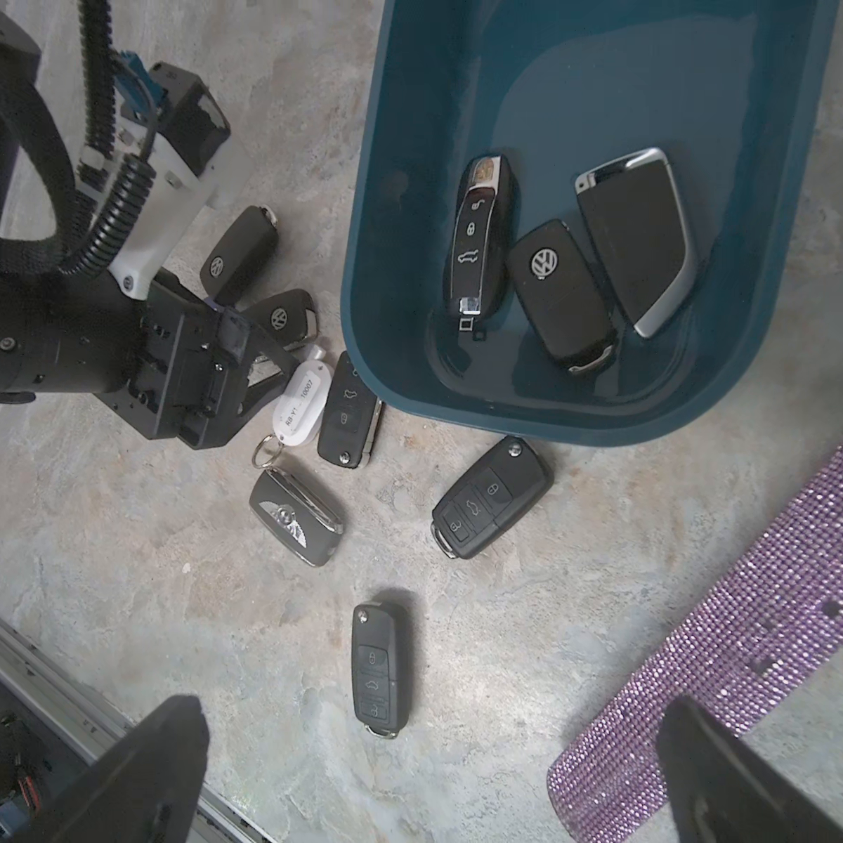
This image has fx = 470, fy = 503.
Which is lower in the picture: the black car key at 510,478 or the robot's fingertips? the robot's fingertips
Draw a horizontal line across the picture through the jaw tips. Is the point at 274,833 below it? yes
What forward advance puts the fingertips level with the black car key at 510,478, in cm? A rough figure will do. 14 centimeters
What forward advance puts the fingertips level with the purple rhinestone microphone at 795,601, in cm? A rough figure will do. 6 centimeters
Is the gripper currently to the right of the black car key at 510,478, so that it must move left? no
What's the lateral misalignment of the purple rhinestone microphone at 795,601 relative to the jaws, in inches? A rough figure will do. right: 5 inches
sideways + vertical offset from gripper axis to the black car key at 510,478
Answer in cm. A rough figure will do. right: 4 centimeters; down: 3 centimeters
